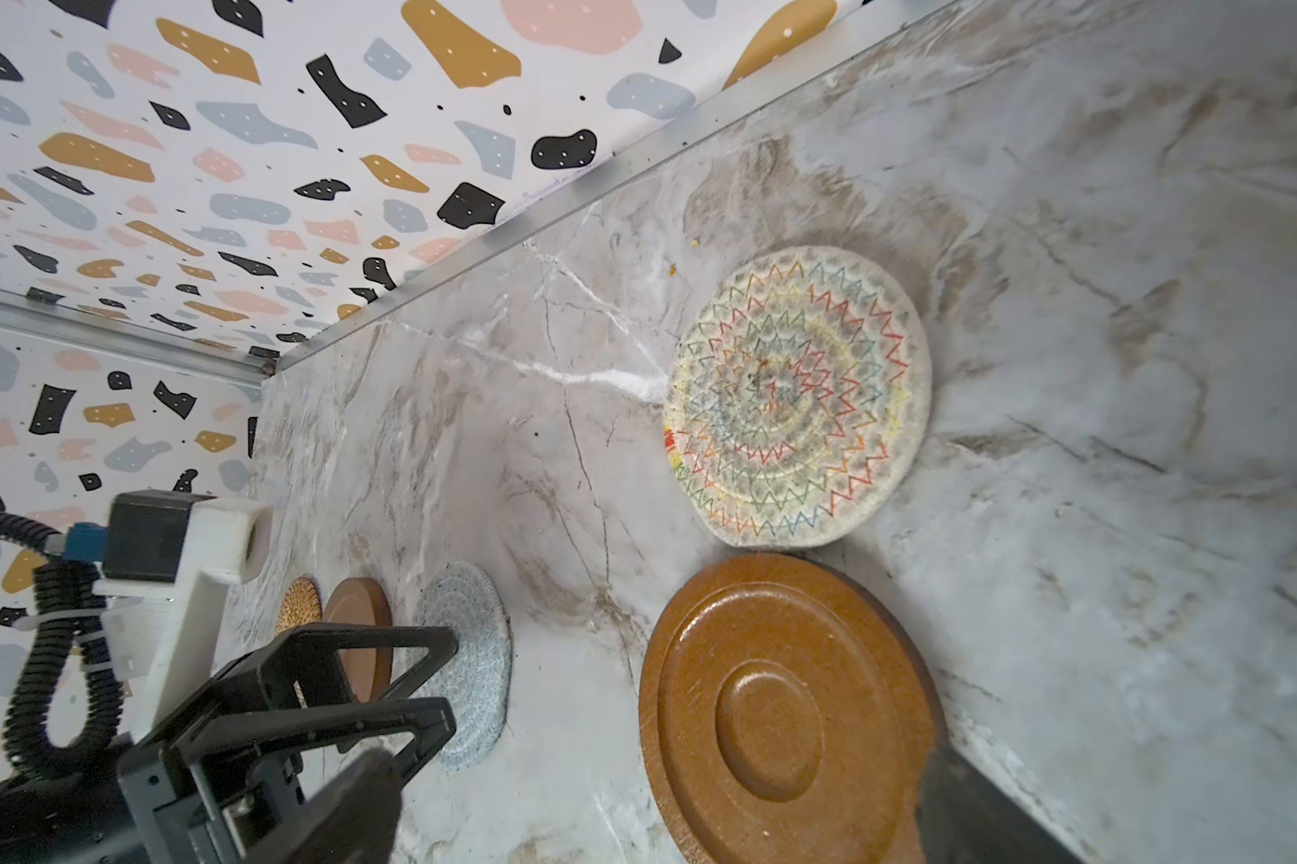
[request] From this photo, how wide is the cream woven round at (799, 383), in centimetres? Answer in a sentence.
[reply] In reality, the cream woven round at (799, 383) is 10.1 cm wide.
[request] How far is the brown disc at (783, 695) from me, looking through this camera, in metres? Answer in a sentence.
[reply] The distance between the lens and the brown disc at (783, 695) is 0.182 m.
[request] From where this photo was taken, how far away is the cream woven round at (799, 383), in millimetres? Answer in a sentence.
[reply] The distance from the camera to the cream woven round at (799, 383) is 196 mm.
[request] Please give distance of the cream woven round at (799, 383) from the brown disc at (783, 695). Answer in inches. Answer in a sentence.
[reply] The real-world distance between the cream woven round at (799, 383) and the brown disc at (783, 695) is approximately 4.0 in.
